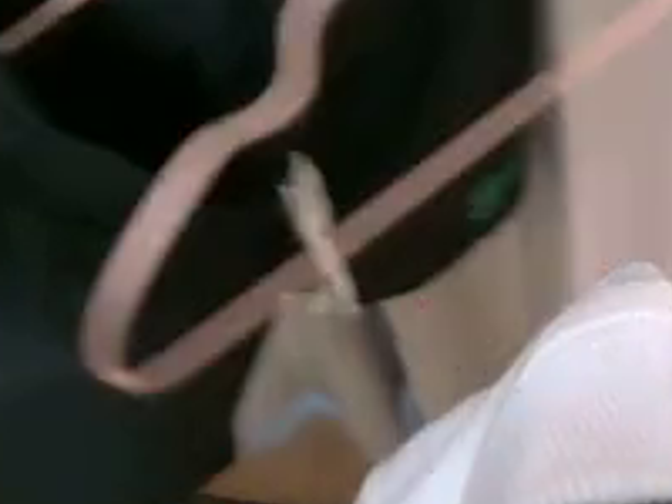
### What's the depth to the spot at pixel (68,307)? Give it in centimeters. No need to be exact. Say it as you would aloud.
Forty-six centimetres.

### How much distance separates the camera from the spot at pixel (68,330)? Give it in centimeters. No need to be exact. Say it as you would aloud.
Forty-seven centimetres.

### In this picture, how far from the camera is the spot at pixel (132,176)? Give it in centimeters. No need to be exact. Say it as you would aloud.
Forty-four centimetres.

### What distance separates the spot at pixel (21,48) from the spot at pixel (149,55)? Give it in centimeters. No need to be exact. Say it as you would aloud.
Five centimetres.

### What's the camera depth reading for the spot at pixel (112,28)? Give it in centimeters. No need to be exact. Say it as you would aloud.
Fifty centimetres.

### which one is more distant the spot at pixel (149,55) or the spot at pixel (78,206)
The spot at pixel (149,55).

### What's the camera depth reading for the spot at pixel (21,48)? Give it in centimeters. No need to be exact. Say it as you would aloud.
Forty-eight centimetres.

